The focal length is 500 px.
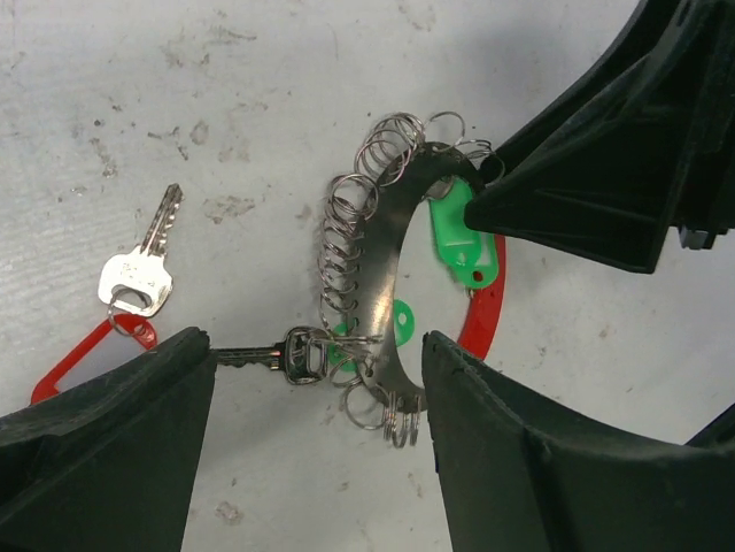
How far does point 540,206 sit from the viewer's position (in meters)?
0.220

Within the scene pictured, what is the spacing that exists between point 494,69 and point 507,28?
0.102ft

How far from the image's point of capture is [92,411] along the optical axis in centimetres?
7.9

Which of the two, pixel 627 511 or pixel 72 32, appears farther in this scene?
pixel 72 32

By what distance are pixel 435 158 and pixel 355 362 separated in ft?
0.362

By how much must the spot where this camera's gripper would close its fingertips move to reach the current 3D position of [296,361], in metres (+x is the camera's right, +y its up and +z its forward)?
(-0.014, -0.018, 0.063)

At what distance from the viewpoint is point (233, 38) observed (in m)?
0.212

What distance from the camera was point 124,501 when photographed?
0.276 feet

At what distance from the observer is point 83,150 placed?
0.177 meters

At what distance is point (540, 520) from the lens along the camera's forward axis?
6.3cm

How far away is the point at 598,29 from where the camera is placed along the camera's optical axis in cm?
34.7

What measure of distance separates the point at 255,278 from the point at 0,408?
3.97 inches

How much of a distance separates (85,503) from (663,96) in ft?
0.657

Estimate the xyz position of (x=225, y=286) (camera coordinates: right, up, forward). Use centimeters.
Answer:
(-5.8, -0.4, 20.0)

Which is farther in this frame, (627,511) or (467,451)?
(467,451)

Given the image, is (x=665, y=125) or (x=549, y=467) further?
(x=665, y=125)

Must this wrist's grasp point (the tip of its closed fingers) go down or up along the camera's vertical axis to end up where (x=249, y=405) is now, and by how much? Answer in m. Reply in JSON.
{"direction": "down", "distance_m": 0.034}

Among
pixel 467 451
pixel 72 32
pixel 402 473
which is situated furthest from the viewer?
pixel 402 473

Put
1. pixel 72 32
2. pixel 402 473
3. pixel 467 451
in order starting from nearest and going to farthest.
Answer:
pixel 467 451 → pixel 72 32 → pixel 402 473

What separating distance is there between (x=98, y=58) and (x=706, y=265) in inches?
16.42

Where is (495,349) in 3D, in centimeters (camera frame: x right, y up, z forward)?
(6.8, -3.9, 27.2)

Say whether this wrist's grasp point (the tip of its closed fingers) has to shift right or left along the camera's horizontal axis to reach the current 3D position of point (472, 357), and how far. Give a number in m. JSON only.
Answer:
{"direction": "right", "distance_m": 0.040}

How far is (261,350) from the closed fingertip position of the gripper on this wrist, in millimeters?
64

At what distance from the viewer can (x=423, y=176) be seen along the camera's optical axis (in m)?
0.251

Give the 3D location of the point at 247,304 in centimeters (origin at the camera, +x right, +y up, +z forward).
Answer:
(-5.0, -1.2, 20.4)

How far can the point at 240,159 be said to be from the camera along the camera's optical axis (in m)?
0.208

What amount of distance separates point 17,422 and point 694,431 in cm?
41.2
